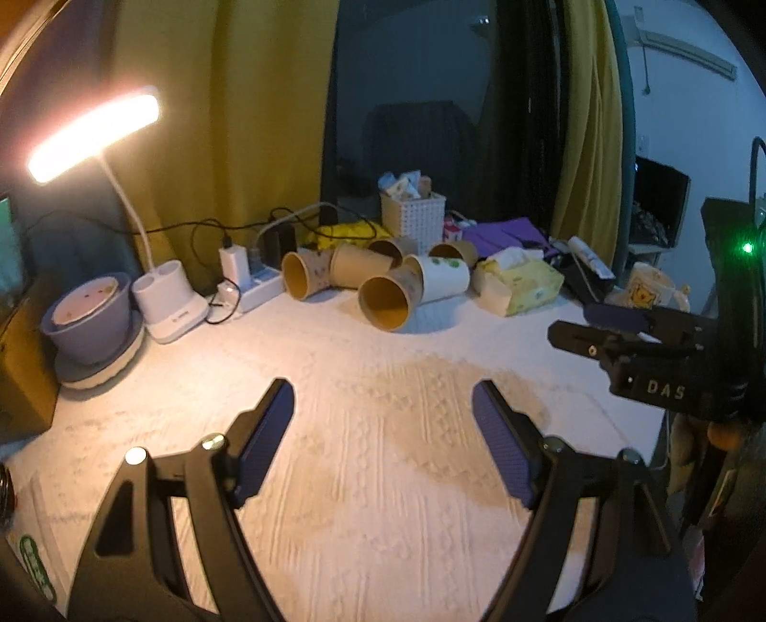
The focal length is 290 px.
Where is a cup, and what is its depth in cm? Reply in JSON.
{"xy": [445, 277], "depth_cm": 39.2}
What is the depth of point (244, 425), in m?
0.083
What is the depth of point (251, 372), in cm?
29.9
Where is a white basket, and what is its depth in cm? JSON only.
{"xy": [419, 219], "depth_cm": 50.9}
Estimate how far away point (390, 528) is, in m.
0.169
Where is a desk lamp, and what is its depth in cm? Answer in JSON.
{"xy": [171, 307], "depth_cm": 35.4}
